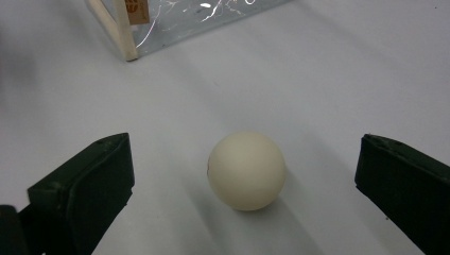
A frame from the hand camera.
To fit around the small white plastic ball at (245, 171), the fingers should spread 0.038 metres.
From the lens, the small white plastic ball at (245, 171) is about 0.102 metres away.
